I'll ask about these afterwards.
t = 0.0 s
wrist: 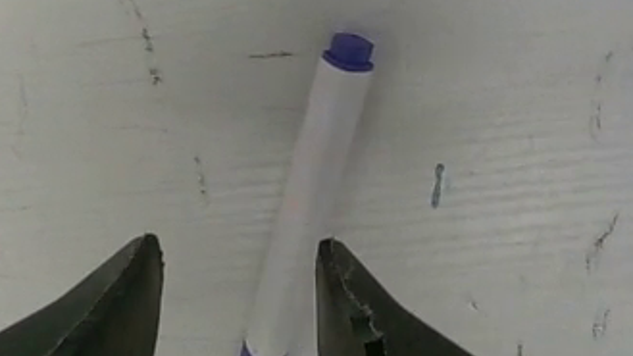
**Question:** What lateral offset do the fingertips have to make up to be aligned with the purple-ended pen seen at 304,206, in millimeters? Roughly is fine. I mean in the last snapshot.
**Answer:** 16 right

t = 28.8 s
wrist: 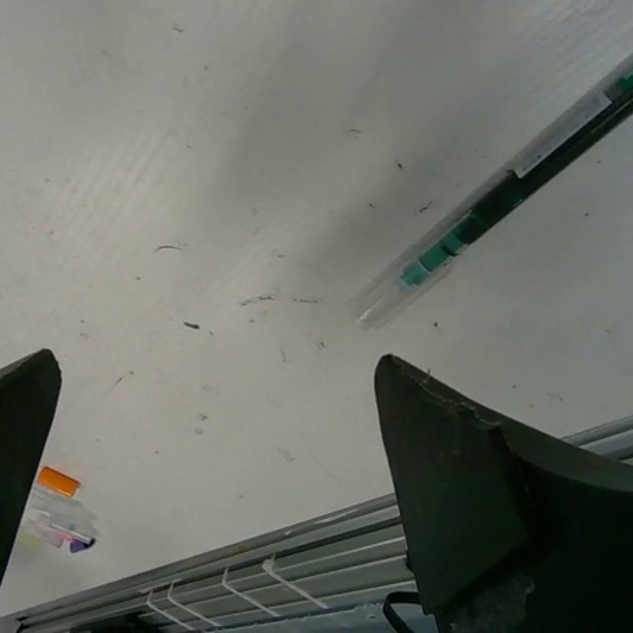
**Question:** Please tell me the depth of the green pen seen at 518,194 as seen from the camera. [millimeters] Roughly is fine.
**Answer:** 172

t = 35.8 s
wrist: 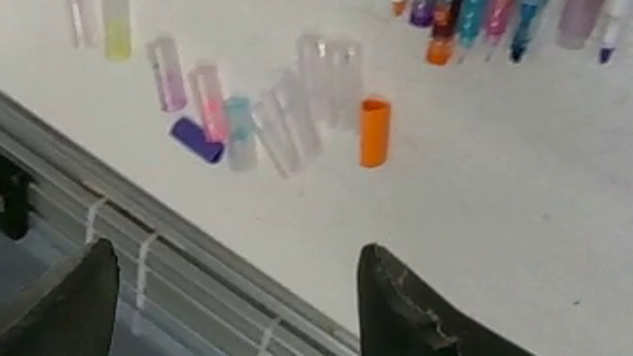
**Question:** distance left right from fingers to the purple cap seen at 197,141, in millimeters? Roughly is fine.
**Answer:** 33 left

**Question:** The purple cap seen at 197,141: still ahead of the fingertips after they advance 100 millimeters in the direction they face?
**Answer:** Yes

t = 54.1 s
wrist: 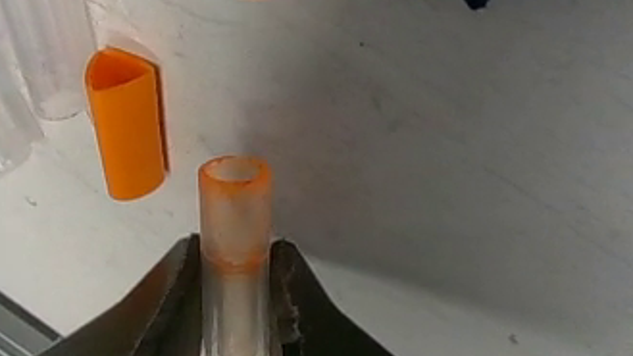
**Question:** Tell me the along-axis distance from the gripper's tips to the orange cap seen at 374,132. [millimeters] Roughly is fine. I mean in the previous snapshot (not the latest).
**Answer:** 149

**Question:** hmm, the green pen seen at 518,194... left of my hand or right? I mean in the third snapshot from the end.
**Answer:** right

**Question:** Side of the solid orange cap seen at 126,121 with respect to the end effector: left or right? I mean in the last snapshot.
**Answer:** left

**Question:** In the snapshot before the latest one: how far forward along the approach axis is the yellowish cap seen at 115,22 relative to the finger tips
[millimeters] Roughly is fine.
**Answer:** 241

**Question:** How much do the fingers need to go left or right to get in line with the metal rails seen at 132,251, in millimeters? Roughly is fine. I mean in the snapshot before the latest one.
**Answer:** 88 left

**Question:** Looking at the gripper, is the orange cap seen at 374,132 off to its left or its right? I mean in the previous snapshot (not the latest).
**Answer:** right

